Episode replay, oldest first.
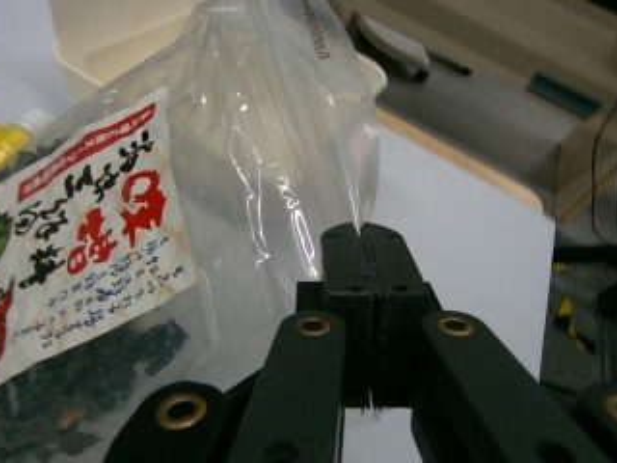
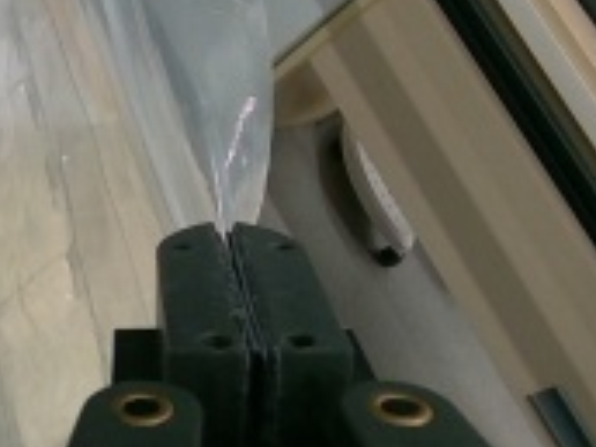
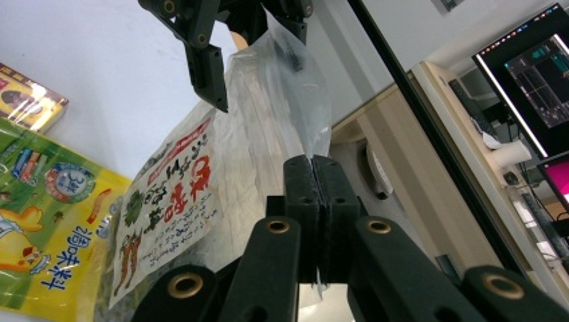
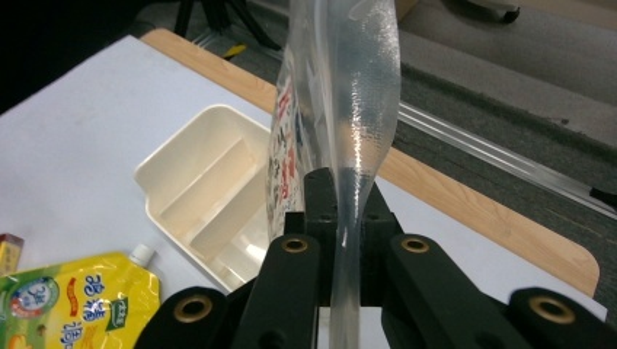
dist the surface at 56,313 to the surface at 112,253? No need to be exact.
0.07 metres.
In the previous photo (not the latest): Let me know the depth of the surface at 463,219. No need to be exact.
1.28 metres.
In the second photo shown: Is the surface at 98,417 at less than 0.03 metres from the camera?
No.
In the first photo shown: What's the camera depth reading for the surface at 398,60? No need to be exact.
1.83 metres.
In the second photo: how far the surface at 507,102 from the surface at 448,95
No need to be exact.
0.39 metres.
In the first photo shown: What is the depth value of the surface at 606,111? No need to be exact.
1.23 metres.
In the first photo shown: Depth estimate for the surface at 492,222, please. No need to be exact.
0.40 metres.
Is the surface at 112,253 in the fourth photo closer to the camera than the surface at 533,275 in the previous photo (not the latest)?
Yes.
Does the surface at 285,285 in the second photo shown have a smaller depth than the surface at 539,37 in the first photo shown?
Yes.
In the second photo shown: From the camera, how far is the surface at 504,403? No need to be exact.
2.17 metres.
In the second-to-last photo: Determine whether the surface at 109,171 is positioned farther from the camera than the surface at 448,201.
No.
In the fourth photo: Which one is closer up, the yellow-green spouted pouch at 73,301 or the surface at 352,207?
The surface at 352,207.
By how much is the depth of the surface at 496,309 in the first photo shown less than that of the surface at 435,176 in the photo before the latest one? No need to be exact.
1.00 metres.
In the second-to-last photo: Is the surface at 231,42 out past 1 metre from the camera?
No.
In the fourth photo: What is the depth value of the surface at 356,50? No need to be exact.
0.09 metres.
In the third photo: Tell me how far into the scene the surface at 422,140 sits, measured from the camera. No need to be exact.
1.35 metres.
